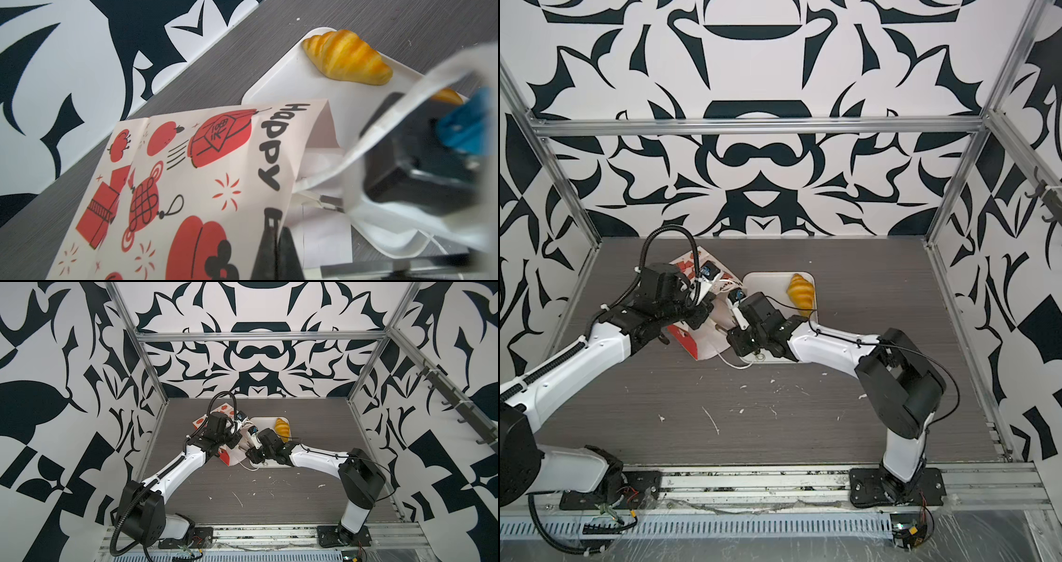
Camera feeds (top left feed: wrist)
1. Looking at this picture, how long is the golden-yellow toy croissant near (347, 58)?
~4.9 inches
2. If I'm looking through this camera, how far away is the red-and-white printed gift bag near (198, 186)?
~5.0 inches
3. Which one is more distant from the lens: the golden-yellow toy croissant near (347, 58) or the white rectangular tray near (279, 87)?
the white rectangular tray
